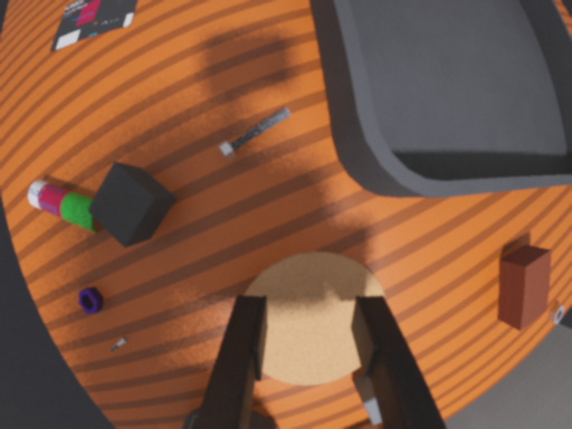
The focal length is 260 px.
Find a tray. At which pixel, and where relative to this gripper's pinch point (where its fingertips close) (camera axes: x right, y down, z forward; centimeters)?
(447, 94), offset (9.5, -12.7, 1.9)

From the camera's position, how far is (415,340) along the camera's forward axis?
0.150m

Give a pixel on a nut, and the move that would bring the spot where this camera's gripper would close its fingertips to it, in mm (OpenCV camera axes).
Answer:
(86, 301), offset (-145, 10, 13)

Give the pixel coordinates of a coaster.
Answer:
[312, 315]

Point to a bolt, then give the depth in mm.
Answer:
[253, 134], 132 mm

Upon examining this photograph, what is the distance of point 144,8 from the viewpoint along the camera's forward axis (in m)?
0.128

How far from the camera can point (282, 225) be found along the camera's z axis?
14.1 centimetres

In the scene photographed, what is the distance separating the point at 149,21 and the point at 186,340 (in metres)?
0.213

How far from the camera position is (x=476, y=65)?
0.139 m

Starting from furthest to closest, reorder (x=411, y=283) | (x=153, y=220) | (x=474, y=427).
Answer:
1. (x=474, y=427)
2. (x=411, y=283)
3. (x=153, y=220)

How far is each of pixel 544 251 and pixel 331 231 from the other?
0.558 ft

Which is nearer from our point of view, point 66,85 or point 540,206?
point 66,85

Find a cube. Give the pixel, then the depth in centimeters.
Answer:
(131, 203), 10.8 centimeters

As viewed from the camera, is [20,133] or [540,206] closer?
[20,133]

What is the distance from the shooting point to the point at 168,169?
5.37 inches

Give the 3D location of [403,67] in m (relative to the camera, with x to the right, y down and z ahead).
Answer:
(0.074, -0.093, 0.137)

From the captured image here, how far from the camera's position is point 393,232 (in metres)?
0.145

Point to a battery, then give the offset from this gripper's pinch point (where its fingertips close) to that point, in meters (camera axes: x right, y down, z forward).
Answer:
(64,205), offset (-0.142, -0.053, -0.004)

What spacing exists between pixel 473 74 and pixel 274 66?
14.5 centimetres

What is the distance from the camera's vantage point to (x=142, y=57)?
131 millimetres

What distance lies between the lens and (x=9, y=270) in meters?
0.819

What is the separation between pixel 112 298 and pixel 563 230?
1.283 feet

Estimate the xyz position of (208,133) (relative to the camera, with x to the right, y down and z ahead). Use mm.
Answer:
(-43, -45, 137)
